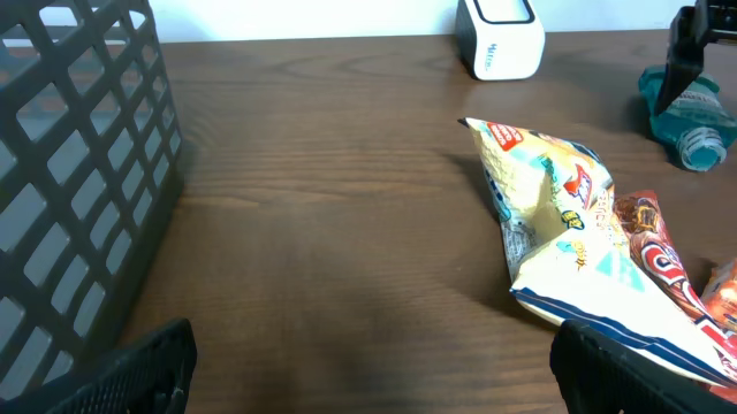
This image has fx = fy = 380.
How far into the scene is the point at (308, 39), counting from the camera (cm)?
~54.9 centimeters
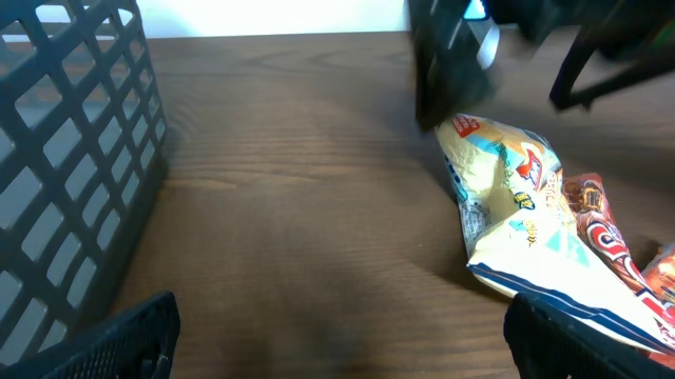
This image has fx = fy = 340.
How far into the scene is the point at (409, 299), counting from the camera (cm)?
~24.0 centimeters
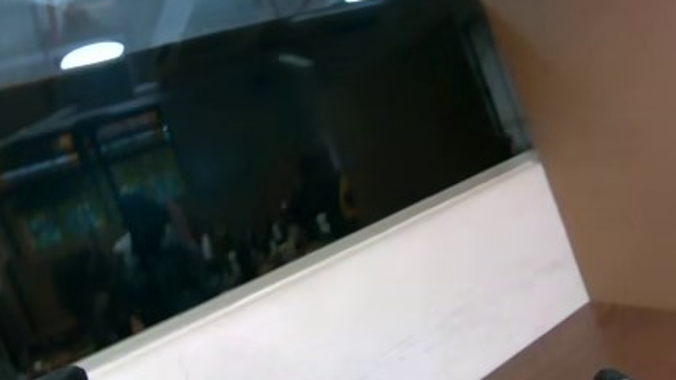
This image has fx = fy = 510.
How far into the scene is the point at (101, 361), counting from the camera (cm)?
~74.0 centimeters
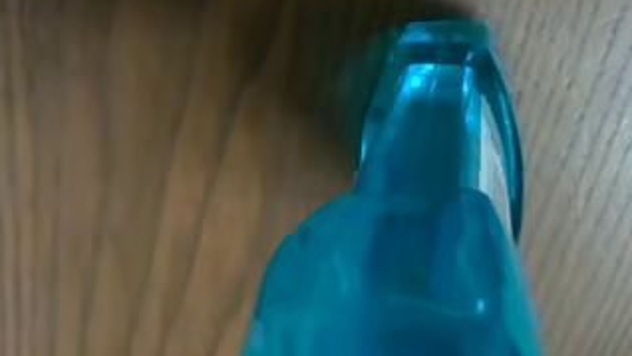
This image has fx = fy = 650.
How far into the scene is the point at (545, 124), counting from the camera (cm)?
~17.3 centimeters
